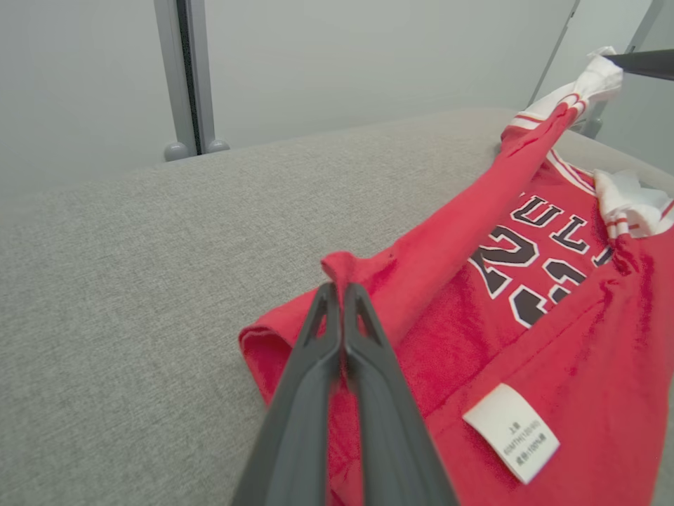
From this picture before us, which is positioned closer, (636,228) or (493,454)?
(493,454)

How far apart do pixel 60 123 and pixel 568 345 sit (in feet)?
2.051

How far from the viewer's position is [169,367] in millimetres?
148

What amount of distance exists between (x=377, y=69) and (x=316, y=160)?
1.624ft

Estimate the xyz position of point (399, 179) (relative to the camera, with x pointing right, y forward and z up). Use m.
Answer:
(0.057, 0.316, 0.067)

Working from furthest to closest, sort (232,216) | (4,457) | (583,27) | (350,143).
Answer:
(583,27) → (350,143) → (232,216) → (4,457)

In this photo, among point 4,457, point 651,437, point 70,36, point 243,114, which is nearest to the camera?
point 4,457

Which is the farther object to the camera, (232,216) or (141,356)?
(232,216)

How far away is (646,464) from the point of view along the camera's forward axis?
134 millimetres

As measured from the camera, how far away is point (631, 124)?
879 mm

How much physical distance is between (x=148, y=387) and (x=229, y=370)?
0.033 meters

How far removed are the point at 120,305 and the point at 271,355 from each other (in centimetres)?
8.5

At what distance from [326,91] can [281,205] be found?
0.505m

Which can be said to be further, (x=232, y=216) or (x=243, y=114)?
(x=243, y=114)

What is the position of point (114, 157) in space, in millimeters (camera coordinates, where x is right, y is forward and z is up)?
(-344, 541, 147)

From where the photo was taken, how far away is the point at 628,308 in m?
0.198

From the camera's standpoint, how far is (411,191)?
0.989 ft

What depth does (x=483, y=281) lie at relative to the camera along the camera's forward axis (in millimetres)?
204

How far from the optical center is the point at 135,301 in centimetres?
17.4

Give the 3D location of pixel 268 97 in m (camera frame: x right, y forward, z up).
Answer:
(-0.122, 0.624, 0.276)

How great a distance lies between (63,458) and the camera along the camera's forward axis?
11.7cm

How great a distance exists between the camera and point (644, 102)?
0.840 m

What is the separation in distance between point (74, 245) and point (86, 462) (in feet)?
0.438
